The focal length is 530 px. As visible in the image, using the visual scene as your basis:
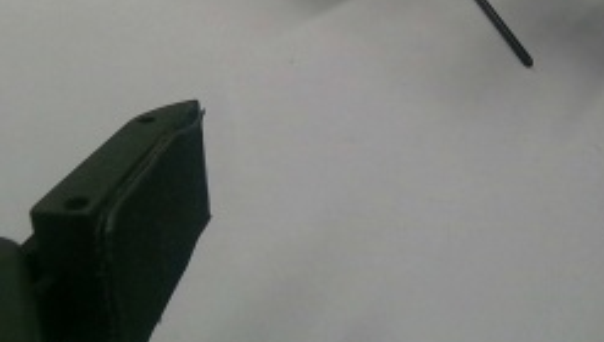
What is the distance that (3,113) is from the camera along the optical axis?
23.3 cm

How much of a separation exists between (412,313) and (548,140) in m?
0.137

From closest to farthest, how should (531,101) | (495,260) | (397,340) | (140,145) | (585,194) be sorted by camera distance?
(140,145), (397,340), (495,260), (585,194), (531,101)

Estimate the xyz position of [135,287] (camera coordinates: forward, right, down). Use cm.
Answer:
(7.8, -2.3, 1.6)

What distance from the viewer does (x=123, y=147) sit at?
8.5cm

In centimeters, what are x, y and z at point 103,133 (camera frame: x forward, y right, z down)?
(23.3, -8.3, -1.7)

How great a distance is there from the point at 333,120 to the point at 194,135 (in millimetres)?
167

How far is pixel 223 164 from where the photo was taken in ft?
0.757

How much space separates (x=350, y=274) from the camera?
0.666 feet

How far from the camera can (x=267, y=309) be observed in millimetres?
190

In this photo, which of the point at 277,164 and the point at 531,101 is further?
the point at 531,101

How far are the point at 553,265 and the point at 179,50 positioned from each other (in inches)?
8.19

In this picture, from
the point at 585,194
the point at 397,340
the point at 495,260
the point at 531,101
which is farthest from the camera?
the point at 531,101

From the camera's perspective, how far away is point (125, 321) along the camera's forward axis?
3.00 inches

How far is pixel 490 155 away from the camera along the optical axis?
25.7 centimetres

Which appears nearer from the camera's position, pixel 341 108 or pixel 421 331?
pixel 421 331

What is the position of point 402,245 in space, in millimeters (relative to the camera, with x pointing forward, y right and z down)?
(215, 41, 30)

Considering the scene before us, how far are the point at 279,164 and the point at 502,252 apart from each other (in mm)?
102

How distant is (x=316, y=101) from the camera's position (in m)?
0.267

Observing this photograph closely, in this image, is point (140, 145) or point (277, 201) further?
point (277, 201)

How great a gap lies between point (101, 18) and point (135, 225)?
245 mm

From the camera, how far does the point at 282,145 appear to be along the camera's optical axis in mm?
243
